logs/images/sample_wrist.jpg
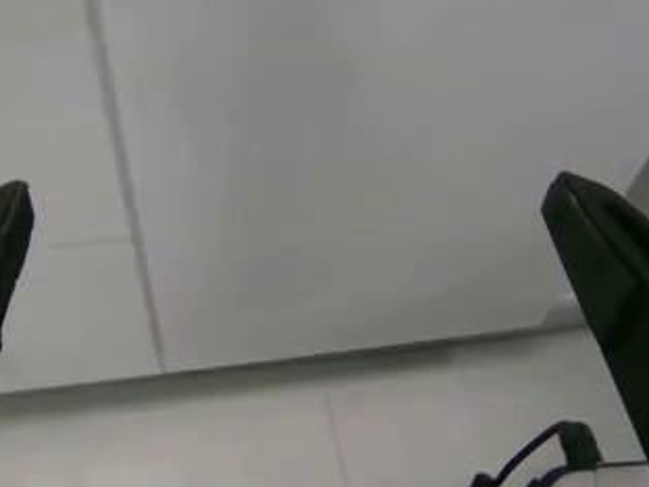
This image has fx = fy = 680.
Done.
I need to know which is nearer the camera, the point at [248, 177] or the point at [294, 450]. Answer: point at [248, 177]
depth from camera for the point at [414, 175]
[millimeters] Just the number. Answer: 501
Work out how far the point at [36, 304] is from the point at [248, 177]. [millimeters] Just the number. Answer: 215
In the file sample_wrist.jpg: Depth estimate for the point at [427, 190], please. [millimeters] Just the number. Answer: 516
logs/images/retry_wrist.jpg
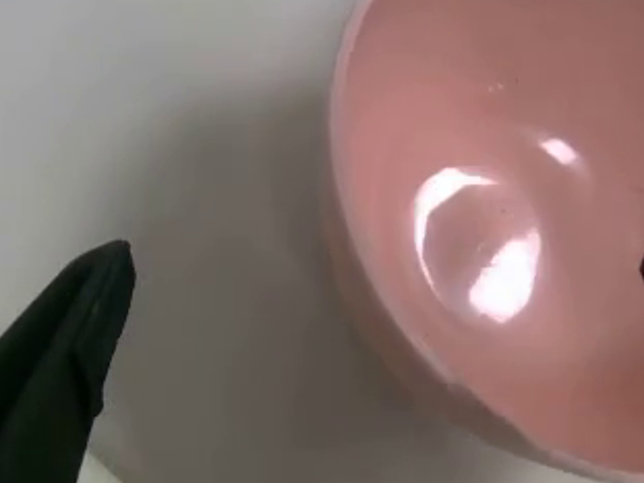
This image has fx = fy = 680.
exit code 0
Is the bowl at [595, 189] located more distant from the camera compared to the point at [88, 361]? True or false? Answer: True.
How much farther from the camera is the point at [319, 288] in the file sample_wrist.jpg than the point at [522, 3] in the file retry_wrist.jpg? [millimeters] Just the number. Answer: 373
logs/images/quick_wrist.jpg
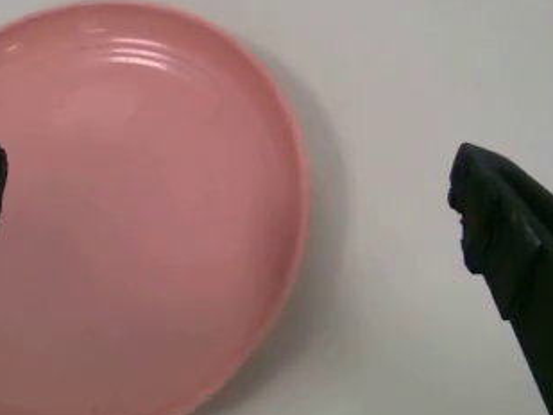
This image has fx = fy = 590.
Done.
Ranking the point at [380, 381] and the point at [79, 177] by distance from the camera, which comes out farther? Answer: point at [79, 177]
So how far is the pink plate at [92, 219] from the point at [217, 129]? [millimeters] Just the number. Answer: 59
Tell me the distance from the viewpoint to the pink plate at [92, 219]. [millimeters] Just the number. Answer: 216
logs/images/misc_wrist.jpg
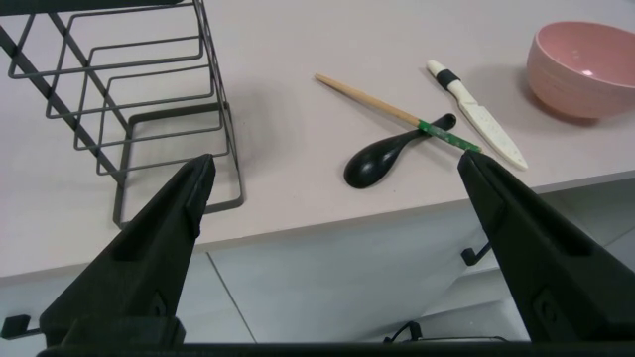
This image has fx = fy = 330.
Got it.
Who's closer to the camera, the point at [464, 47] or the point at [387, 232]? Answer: point at [387, 232]
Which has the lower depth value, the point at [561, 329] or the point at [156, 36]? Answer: point at [561, 329]
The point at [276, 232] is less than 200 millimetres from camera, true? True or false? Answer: False.
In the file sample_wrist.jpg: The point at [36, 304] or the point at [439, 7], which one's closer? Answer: point at [439, 7]
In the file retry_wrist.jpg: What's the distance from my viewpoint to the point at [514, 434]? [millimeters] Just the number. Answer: 144
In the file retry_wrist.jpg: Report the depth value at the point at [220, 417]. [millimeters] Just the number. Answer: 199
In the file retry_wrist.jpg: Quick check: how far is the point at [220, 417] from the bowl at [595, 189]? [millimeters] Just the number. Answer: 148
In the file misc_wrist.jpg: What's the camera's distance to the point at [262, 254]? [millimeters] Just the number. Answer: 342
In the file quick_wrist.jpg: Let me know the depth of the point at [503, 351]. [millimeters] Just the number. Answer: 190
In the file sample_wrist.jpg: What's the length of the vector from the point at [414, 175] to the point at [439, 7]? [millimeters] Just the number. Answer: 136
